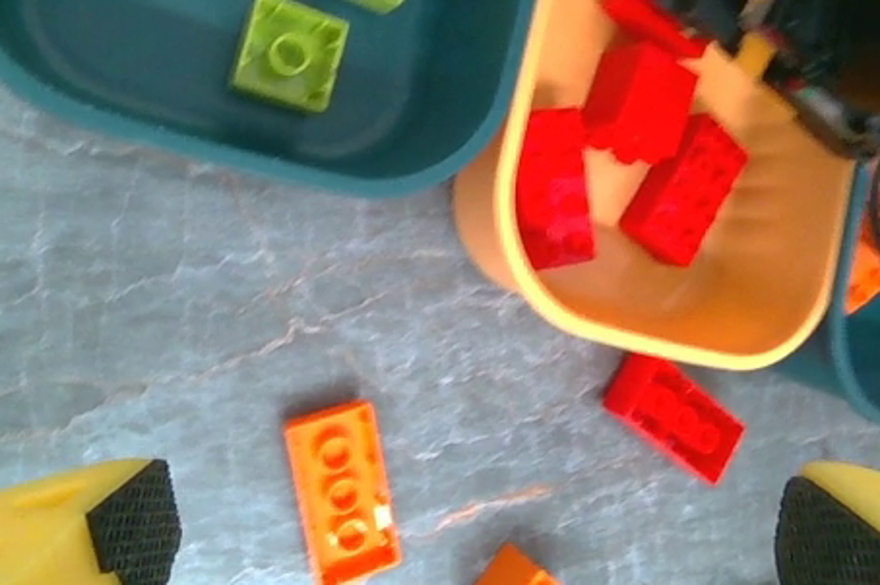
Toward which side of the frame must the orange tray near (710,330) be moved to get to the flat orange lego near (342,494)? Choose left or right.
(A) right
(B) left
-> B
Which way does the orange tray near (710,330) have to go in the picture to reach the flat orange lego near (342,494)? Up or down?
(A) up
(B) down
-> B
